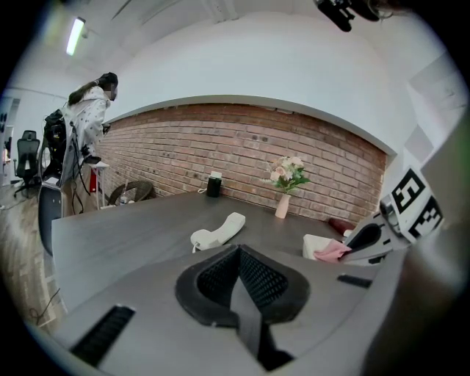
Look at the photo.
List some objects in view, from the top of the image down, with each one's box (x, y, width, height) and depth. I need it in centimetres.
- flower bouquet: [267, 156, 43, 62]; 47.4 cm
- pink vase: [275, 194, 16, 25]; 56.5 cm
- white telephone handset: [190, 212, 55, 41]; 19.8 cm
- white tissue box: [303, 234, 28, 27]; 22.0 cm

